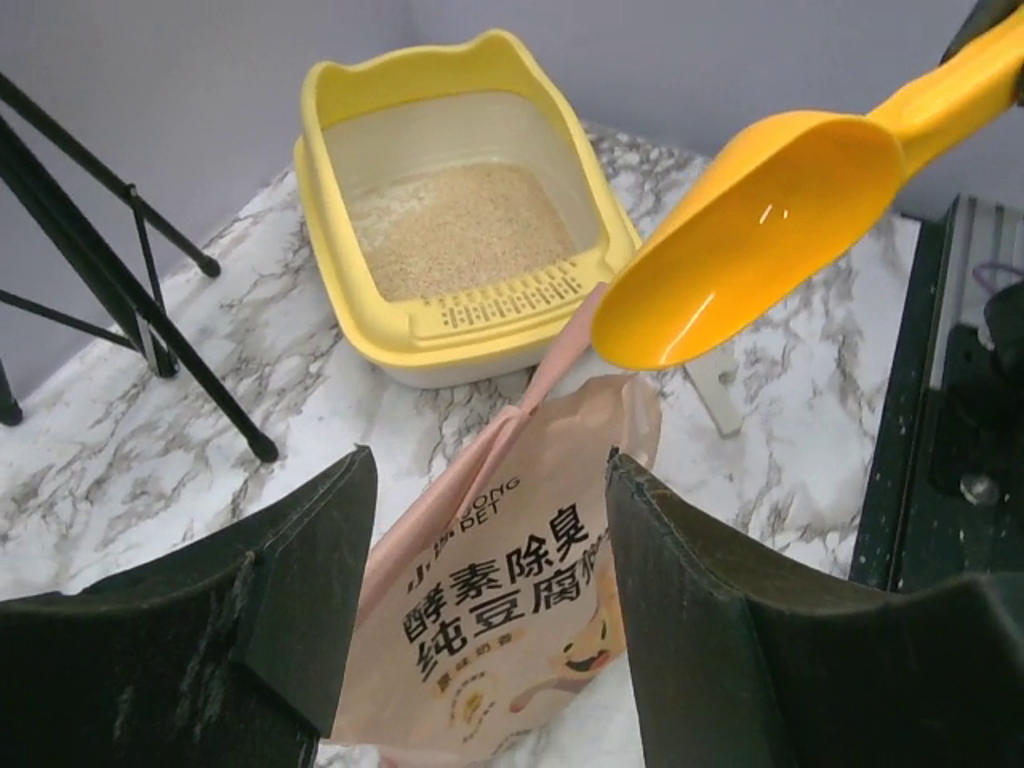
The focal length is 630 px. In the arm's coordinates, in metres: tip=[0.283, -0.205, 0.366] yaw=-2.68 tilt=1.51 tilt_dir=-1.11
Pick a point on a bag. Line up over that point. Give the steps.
Bag: at (488, 620)
Spot straight below the gripper: (515, 678)
Offset right in the image: about -0.011 m
Offset up in the image: about 0.016 m
Image right, in the arm's axes = (cos(yaw), sin(yaw)) = (cos(-2.68), sin(-2.68)) = (-0.895, -0.445)
Image up, in the arm's axes = (-sin(yaw), cos(yaw)) = (0.445, -0.895)
Move = offset right * image right + offset up * image up = -0.011 * (-0.895, -0.445) + 0.016 * (0.445, -0.895) = (0.017, -0.009) m
New position = tip + move = (0.283, -0.205) + (0.017, -0.009) = (0.300, -0.214) m
Length of the move = sqrt(0.017^2 + (-0.009)^2) = 0.019 m
Lined up before the move (within 0.02 m)? 0.019 < 0.02, so yes
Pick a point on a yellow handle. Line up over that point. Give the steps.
Yellow handle: at (936, 111)
Spot straight below the gripper: (515, 678)
Offset right in the image: about 0.147 m
Offset up in the image: about 0.123 m
Image right, in the arm's axes = (cos(yaw), sin(yaw)) = (cos(-2.68), sin(-2.68)) = (-0.895, -0.445)
Image up, in the arm's axes = (-sin(yaw), cos(yaw)) = (0.445, -0.895)
Move = offset right * image right + offset up * image up = 0.147 * (-0.895, -0.445) + 0.123 * (0.445, -0.895) = (-0.077, -0.175) m
New position = tip + move = (0.283, -0.205) + (-0.077, -0.175) = (0.206, -0.380) m
Length of the move = sqrt((-0.077)^2 + (-0.175)^2) = 0.191 m
Lined up before the move (within 0.02 m)? 0.191 >= 0.02, so no
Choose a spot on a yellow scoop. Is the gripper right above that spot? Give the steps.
Yellow scoop: at (802, 183)
Spot straight below the gripper: (515, 678)
Offset right in the image: about 0.106 m
Offset up in the image: about 0.112 m
Image right, in the arm's axes = (cos(yaw), sin(yaw)) = (cos(-2.68), sin(-2.68)) = (-0.895, -0.445)
Image up, in the arm's axes = (-sin(yaw), cos(yaw)) = (0.445, -0.895)
Move = offset right * image right + offset up * image up = 0.106 * (-0.895, -0.445) + 0.112 * (0.445, -0.895) = (-0.045, -0.147) m
New position = tip + move = (0.283, -0.205) + (-0.045, -0.147) = (0.238, -0.352) m
Length of the move = sqrt((-0.045)^2 + (-0.147)^2) = 0.154 m
Lined up (within 0.02 m)? 0.154 >= 0.02, so no
